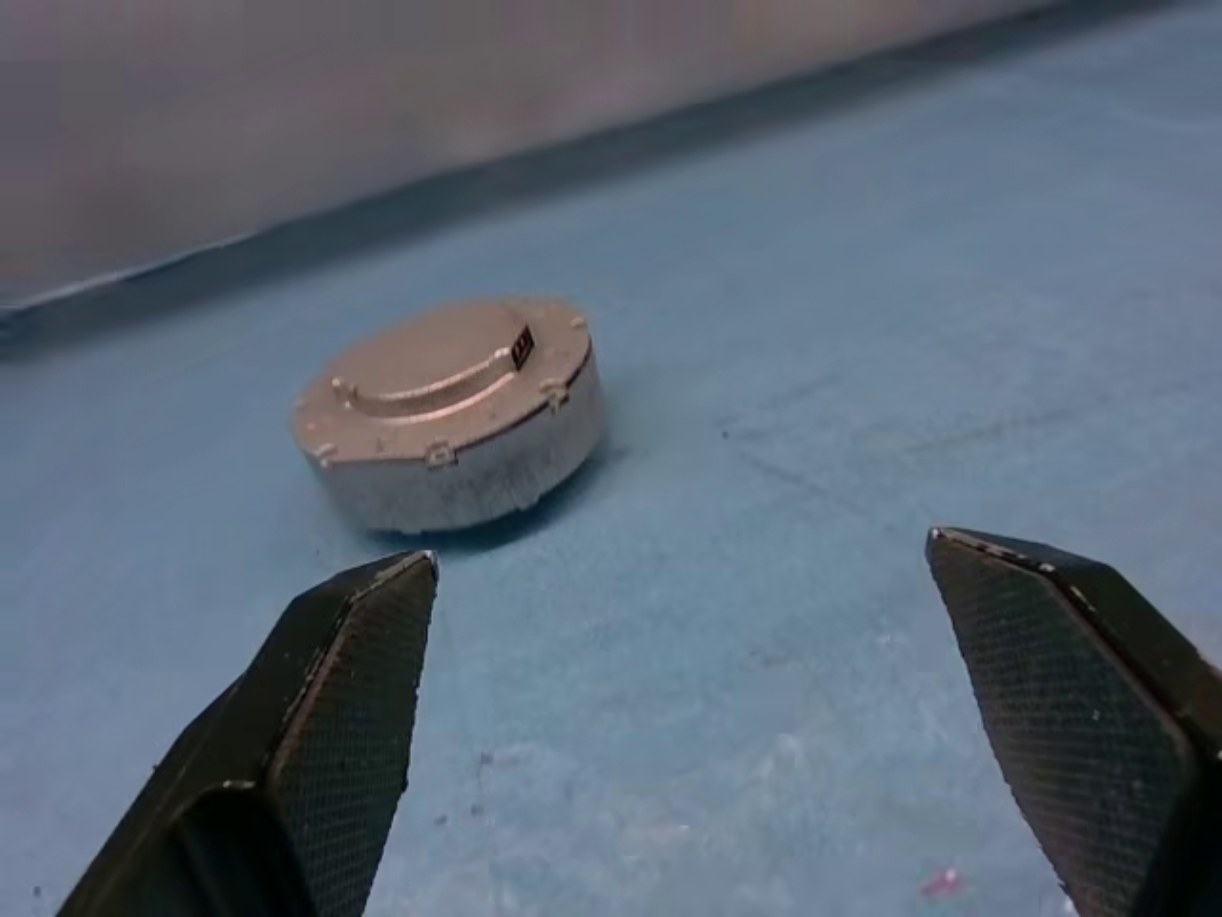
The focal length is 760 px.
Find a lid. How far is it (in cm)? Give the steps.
Location: (430, 386)
Opposite edges: (302, 448), (583, 319)
Size in pixels = √((583 − 302)² + (448 − 319)²) = 309 px
Actual size ≈ 9.7 cm
Depth = focal length × actual size ÷ size in pixels = 760 × 9.7 ÷ 309 = 23.9 cm
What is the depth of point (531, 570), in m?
0.22
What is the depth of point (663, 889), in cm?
14.9
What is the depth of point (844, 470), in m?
0.23
